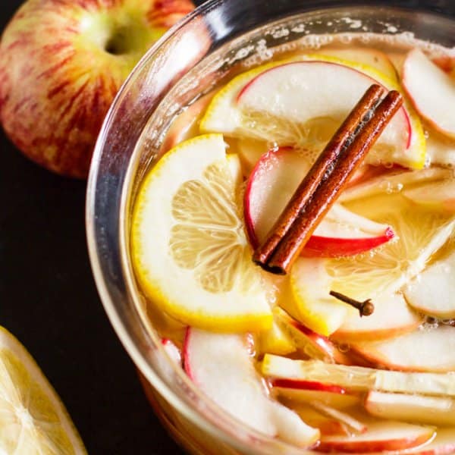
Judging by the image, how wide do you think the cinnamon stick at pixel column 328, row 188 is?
0.012m
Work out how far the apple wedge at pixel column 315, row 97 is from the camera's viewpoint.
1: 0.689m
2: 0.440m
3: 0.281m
2: 0.440m
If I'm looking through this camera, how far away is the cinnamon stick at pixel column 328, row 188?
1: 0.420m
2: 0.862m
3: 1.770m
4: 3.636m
1: 0.420m
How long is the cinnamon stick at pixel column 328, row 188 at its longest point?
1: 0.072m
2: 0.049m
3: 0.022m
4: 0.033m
1: 0.072m
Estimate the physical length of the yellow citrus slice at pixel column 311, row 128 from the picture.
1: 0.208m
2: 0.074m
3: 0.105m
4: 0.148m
2: 0.074m
